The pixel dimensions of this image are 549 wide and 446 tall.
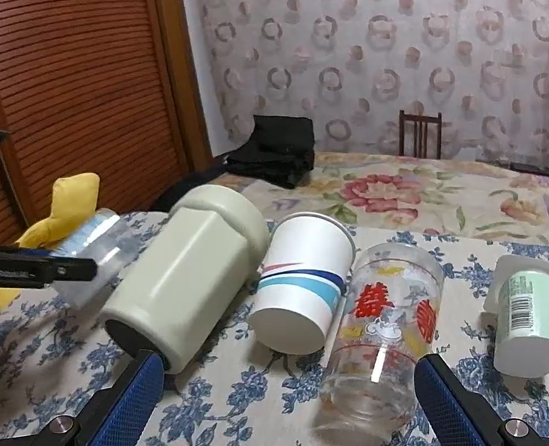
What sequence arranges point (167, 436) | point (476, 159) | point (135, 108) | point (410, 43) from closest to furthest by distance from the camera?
point (167, 436), point (135, 108), point (410, 43), point (476, 159)

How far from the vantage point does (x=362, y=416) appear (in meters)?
0.162

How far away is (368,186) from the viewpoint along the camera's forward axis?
111.1 cm

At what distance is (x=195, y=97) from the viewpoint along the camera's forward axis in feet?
6.721

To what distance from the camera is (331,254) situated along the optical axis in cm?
23.2

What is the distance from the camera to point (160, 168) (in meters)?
1.226

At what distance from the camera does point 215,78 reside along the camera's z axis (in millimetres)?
2138

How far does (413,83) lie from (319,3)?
71.1 centimetres

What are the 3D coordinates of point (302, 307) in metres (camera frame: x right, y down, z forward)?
(0.016, 0.049, 0.198)

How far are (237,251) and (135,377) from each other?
162 mm

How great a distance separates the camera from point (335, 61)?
1.816 meters

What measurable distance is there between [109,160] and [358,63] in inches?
56.75

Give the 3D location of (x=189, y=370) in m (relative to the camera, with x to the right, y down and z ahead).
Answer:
(-0.062, 0.104, 0.223)

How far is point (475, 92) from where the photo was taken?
156.4cm

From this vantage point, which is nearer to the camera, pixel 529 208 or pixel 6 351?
pixel 6 351

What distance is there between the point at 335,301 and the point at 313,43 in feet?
6.395

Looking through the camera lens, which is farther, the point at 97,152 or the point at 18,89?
the point at 97,152

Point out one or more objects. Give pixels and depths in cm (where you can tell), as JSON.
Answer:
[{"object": "clear printed glass", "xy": [382, 336]}, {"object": "slatted wardrobe", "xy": [37, 75], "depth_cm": 71.0}, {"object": "grey-green mug", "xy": [186, 274], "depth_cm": 21.7}, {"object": "white paper cup", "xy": [300, 280], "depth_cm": 21.0}, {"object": "green yogurt cup", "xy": [528, 319], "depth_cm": 15.4}]
